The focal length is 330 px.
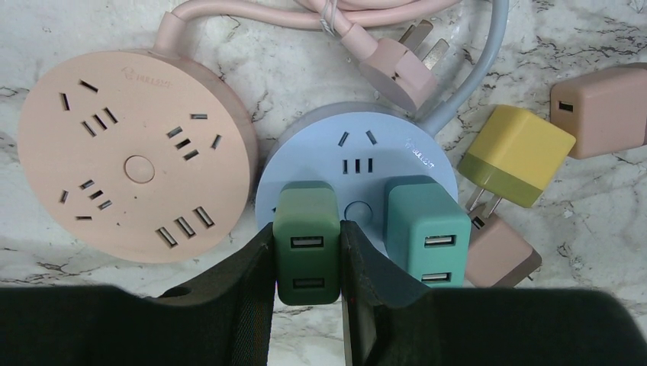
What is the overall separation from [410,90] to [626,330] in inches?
5.08

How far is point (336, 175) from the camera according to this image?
164mm

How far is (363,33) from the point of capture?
149 mm

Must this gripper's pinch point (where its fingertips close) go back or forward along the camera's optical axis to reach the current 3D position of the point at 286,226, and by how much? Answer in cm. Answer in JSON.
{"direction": "back", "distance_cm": 2.5}

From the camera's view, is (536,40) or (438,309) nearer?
(438,309)

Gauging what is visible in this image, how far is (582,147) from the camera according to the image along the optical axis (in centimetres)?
17.3

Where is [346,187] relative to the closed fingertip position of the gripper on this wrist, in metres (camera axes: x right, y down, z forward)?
(0.017, -0.018, 0.016)

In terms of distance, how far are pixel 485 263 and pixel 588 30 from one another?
13.8 cm

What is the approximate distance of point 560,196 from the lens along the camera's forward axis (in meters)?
0.211

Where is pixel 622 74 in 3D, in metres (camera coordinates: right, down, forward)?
(0.148, -0.056, 0.164)

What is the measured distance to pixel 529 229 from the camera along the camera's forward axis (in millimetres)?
219

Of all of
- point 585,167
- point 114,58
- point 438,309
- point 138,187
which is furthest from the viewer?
point 585,167

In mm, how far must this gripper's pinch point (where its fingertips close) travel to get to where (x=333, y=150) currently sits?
39

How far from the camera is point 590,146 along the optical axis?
17.2 cm

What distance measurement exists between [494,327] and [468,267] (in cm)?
18.1

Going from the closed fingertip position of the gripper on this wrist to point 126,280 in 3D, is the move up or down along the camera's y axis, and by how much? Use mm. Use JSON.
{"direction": "down", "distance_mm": 43}

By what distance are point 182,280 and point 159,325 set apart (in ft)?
0.648

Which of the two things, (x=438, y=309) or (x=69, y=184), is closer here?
(x=438, y=309)

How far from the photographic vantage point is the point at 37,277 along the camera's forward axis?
0.696 ft

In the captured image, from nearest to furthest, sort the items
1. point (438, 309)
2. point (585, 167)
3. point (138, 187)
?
1. point (438, 309)
2. point (138, 187)
3. point (585, 167)

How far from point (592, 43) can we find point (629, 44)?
0.068ft

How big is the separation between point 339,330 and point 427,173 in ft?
0.469

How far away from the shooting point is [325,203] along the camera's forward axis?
136 millimetres

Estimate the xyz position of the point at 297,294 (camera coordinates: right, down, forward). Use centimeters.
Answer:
(-1.2, 4.2, 13.0)

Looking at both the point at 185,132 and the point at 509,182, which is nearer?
the point at 185,132

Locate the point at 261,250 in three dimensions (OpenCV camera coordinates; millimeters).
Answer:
(-21, 20, 106)

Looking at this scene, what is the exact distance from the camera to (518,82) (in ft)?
0.598
